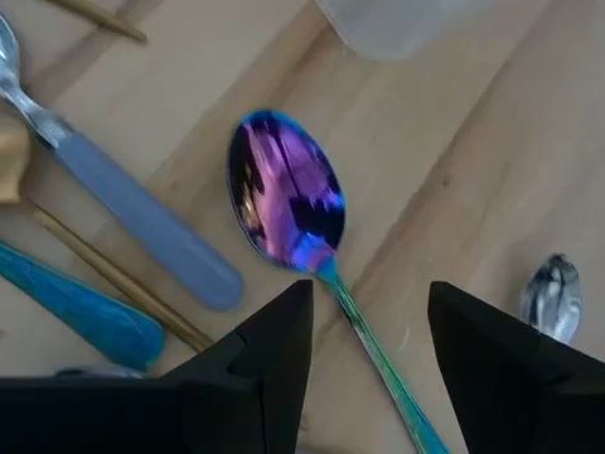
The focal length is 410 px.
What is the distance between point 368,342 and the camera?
0.557ft

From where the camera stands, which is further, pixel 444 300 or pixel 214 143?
pixel 214 143

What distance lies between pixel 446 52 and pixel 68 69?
164 millimetres

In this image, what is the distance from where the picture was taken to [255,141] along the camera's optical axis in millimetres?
151

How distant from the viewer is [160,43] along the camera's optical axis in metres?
0.169

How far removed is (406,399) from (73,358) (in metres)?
0.129

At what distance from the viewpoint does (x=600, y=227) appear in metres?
0.202

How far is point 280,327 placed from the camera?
3.01 inches

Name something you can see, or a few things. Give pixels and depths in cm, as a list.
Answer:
- teal handle (48, 284): 15.0 cm
- iridescent purple spoon (288, 189): 15.1 cm
- lavender-handled spoon (124, 203): 15.6 cm

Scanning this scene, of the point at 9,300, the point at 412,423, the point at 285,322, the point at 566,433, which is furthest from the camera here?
the point at 412,423

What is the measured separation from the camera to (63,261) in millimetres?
153

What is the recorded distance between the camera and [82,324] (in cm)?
15.1

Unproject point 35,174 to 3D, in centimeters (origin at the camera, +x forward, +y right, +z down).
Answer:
(15.4, -9.5, -1.9)

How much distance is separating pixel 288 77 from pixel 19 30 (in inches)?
3.93

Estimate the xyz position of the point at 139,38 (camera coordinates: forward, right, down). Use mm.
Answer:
(167, -64, -74)

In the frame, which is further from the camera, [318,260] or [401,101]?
[401,101]

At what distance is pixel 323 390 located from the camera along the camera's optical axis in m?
0.165

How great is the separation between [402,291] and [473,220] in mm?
50
